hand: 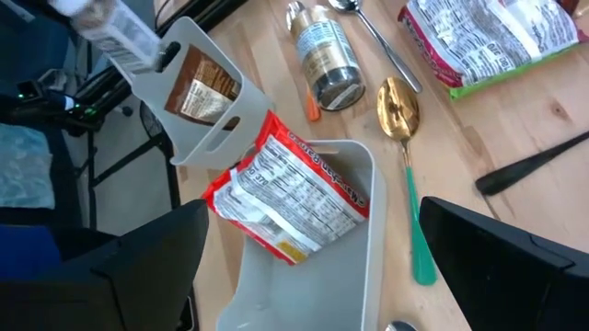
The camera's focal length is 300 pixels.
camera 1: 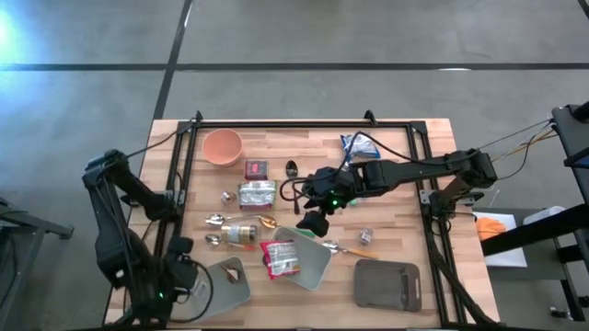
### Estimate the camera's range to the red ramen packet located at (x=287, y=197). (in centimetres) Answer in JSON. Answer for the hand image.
{"estimate_cm": 27.4}

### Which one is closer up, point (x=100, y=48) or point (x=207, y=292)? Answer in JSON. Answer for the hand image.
{"estimate": "point (x=100, y=48)"}

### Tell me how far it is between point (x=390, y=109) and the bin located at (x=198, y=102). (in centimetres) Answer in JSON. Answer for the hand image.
{"estimate_cm": 20.9}

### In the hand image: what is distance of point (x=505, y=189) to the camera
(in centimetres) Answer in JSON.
{"estimate_cm": 25.9}

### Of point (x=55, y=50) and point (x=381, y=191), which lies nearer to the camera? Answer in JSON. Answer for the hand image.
{"estimate": "point (x=381, y=191)"}

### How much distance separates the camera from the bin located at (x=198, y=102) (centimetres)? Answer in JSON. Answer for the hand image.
{"estimate_cm": 34.0}

